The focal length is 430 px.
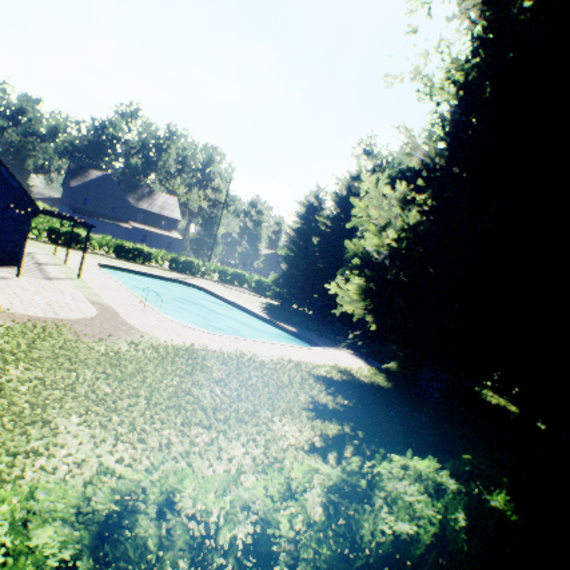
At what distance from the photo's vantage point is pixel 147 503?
351cm

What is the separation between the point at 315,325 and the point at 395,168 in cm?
2877

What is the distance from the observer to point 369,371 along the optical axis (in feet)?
70.2

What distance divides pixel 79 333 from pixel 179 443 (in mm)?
7242

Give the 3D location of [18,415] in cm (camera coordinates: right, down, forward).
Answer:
(-484, 238, 721)

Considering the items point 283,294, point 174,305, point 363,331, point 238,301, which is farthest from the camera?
point 283,294

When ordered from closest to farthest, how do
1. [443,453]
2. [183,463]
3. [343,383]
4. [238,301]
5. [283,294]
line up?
1. [183,463]
2. [443,453]
3. [343,383]
4. [238,301]
5. [283,294]

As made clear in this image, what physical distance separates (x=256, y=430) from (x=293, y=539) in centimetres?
632

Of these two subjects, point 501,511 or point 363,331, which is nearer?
point 501,511

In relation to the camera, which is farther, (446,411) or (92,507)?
(446,411)

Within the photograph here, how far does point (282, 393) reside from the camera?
13.6 metres

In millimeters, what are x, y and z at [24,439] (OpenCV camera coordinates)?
(-4299, 2563, 6558)

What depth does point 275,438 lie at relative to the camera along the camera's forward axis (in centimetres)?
975

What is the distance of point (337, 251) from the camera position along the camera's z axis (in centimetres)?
3796

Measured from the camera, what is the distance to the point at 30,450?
6.31 metres

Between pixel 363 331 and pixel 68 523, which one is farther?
pixel 363 331

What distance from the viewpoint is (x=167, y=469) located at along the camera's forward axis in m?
7.09

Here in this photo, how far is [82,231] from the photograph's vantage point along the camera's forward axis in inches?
1586

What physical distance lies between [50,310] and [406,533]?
14.7 meters

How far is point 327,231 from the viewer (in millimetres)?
39656

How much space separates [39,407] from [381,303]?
13.3 meters

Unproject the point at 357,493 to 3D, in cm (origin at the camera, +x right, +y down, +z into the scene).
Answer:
(84, 246, 502)

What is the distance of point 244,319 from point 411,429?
65.8 ft
